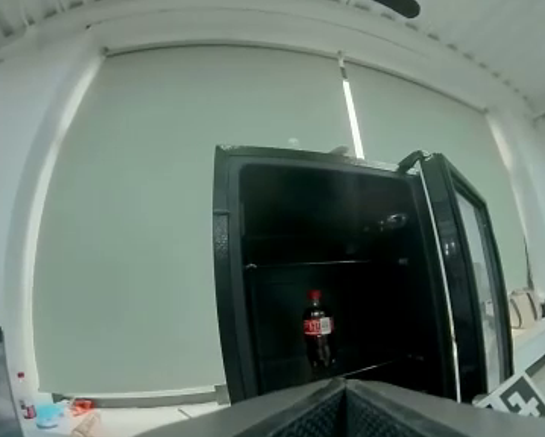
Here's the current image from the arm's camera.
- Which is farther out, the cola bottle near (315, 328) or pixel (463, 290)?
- The cola bottle near (315, 328)
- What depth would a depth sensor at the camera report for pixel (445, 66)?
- 153.6 centimetres
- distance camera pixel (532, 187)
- 121.4 centimetres
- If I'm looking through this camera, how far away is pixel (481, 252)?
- 46.1 centimetres
